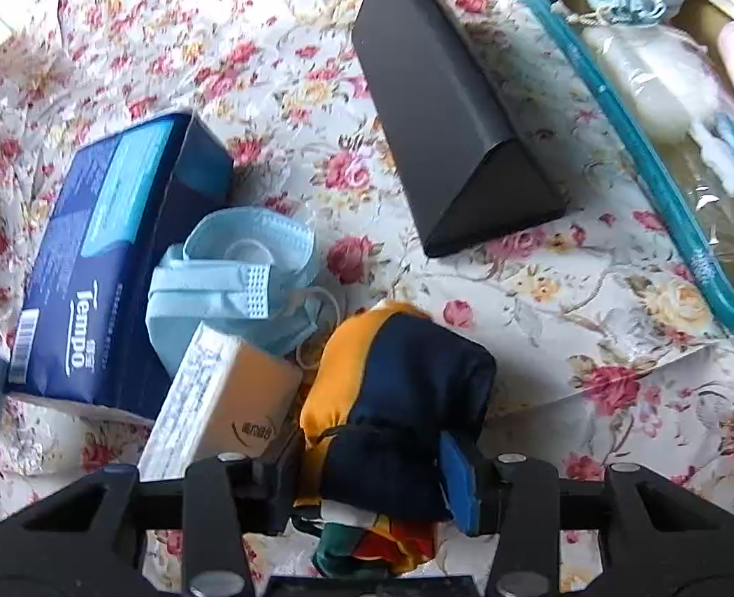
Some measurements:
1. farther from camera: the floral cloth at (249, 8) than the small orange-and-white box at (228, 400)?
yes
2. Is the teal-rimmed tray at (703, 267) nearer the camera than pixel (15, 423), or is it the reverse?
the teal-rimmed tray at (703, 267)
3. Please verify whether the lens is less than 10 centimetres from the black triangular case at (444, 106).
no
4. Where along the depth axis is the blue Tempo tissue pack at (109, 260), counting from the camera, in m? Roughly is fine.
~0.21 metres
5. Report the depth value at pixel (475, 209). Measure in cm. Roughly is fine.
~19 centimetres
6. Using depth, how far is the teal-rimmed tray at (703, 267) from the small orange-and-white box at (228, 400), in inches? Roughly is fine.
~8 inches
